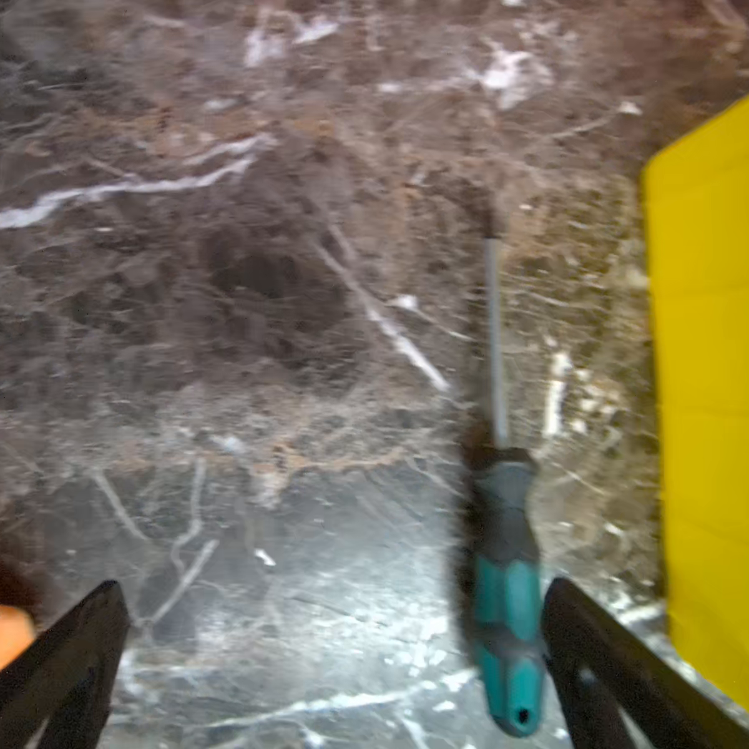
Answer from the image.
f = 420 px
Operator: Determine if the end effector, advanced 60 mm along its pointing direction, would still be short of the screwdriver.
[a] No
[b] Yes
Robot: a
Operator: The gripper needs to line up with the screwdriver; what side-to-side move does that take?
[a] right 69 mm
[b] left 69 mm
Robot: a
